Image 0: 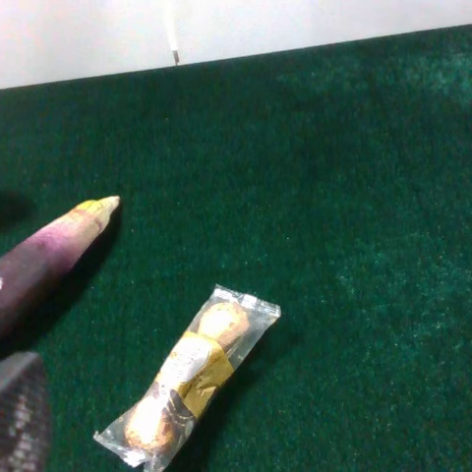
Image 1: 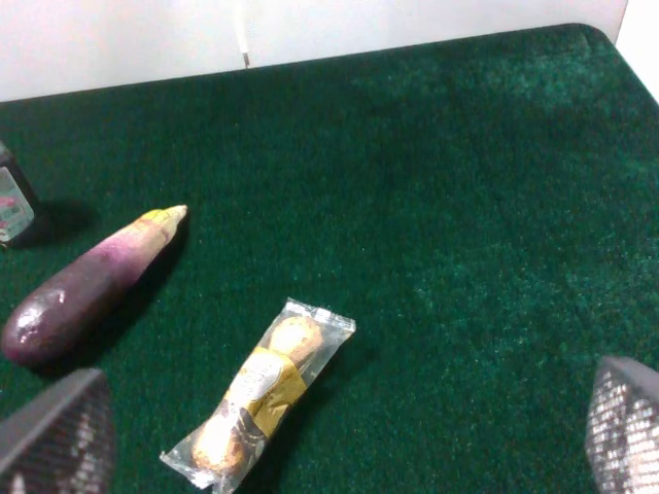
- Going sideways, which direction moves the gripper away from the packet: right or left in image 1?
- Right.
